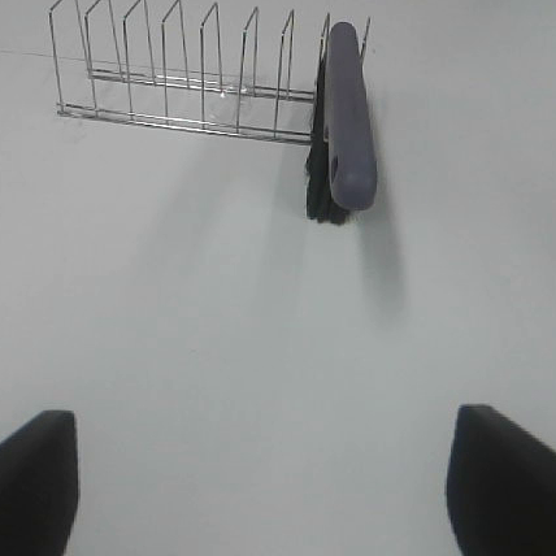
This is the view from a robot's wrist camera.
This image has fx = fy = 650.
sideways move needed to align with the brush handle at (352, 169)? Right: 6.1 cm
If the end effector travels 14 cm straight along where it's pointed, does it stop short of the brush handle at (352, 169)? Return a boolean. True
